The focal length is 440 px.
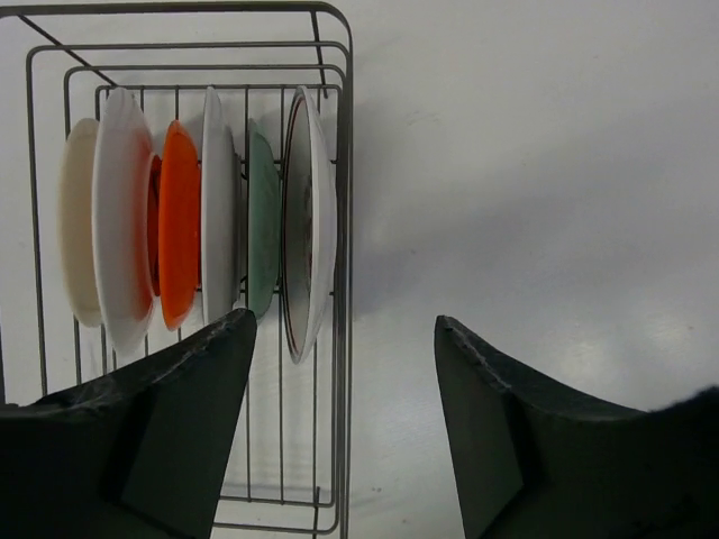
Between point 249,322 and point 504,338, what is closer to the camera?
point 249,322

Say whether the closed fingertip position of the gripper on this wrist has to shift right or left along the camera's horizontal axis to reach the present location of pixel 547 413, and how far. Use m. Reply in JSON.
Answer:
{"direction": "right", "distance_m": 0.034}

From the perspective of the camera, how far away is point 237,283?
10.81 inches

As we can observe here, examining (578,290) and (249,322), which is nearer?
(249,322)

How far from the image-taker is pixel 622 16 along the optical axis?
1.150 feet

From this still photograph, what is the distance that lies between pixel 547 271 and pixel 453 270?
80 millimetres

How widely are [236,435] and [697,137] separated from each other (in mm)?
471

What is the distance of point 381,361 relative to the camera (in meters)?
0.393

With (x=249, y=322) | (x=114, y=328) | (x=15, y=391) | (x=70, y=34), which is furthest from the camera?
(x=15, y=391)

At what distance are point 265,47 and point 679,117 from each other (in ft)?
1.139

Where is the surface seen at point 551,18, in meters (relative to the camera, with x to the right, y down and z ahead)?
(0.156, -0.208, 0.355)

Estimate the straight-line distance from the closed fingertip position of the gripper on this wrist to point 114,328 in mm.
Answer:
187

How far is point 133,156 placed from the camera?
26.6 cm

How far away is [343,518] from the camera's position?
0.410 meters

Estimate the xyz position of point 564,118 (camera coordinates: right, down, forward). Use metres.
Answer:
(0.169, -0.128, 0.362)

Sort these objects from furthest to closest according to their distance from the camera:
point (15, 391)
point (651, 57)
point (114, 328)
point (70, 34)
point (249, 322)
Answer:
point (15, 391) > point (70, 34) > point (651, 57) > point (114, 328) > point (249, 322)

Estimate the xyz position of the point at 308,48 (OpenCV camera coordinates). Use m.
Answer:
(-0.044, -0.191, 0.373)

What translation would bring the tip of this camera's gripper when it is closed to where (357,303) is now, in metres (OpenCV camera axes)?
(0.004, 0.010, 0.241)

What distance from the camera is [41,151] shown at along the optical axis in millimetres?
397

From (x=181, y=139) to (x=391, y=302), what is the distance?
20.9 cm

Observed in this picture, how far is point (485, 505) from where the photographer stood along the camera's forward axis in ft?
0.286

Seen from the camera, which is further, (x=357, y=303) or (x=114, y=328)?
(x=357, y=303)

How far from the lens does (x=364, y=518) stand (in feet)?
1.345

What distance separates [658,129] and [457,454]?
36.6 cm

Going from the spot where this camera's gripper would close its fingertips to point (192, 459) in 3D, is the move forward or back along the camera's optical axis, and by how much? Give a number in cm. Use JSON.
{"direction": "back", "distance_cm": 5.0}

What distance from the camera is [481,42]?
36.1cm

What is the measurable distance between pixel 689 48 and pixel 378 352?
35.4cm
